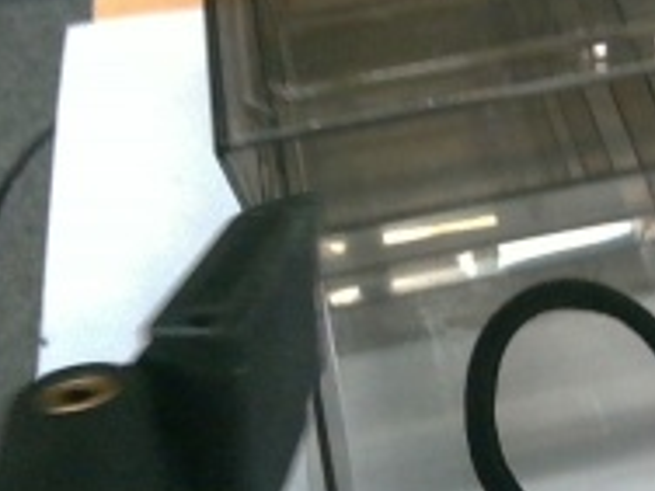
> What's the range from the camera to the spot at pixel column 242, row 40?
Approximately 14.3 centimeters
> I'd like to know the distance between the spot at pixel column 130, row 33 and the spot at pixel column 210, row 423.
Approximately 24.1 centimeters
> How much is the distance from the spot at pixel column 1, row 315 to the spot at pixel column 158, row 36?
Approximately 75.4 centimeters
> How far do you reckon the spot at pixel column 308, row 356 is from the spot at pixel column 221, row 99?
Approximately 5.9 centimeters
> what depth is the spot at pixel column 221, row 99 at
Approximately 13.5 centimeters
